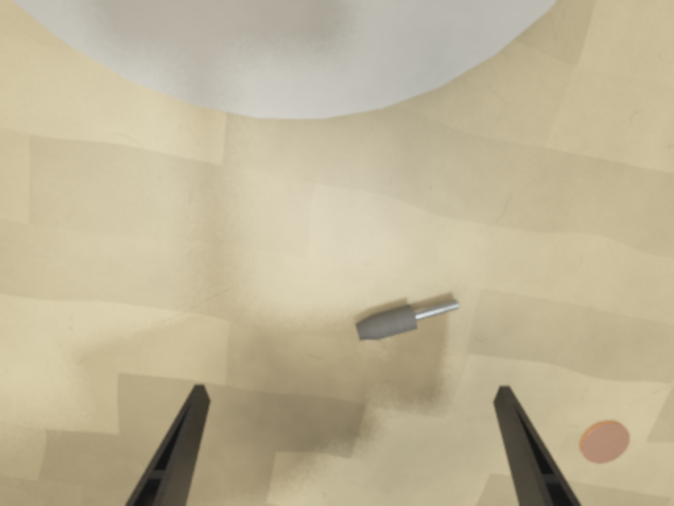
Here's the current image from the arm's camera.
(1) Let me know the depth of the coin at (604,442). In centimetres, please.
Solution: Approx. 18.6cm.
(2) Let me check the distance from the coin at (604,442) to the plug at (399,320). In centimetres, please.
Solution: Approx. 12.0cm.
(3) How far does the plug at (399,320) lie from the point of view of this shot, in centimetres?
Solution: Approx. 15.2cm.
